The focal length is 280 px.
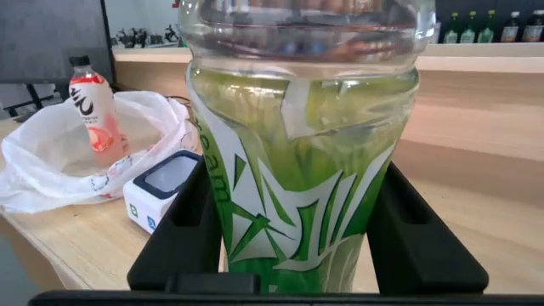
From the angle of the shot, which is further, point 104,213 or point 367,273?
point 104,213

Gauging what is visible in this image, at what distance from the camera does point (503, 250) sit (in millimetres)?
300

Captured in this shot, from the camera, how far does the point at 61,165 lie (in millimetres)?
554

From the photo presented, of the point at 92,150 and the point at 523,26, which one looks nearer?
the point at 92,150

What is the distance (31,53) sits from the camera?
896 millimetres

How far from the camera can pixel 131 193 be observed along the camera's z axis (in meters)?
0.372

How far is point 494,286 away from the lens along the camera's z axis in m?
0.270

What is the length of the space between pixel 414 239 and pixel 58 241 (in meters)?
0.461

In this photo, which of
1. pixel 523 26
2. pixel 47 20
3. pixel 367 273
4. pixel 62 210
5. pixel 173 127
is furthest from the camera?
pixel 523 26

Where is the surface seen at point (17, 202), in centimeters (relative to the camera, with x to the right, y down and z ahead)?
(-37.6, 7.2, 41.7)

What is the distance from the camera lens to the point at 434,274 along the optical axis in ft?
0.217

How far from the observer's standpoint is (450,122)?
0.479m

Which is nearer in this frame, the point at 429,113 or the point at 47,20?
the point at 429,113

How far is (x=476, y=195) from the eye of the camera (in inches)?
14.86

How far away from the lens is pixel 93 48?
0.822 meters

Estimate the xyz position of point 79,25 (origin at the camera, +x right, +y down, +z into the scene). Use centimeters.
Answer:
(-55.8, -38.0, 81.8)

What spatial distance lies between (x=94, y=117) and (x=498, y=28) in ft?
6.169

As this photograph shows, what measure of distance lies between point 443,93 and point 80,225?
0.605 metres

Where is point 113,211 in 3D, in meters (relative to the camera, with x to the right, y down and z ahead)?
(-0.239, 0.088, 0.428)

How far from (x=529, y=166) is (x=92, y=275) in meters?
0.618

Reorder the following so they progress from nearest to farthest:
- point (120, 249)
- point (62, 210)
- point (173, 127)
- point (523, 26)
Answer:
point (120, 249), point (62, 210), point (173, 127), point (523, 26)

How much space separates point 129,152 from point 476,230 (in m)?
0.626

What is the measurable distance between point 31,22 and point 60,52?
0.430 ft
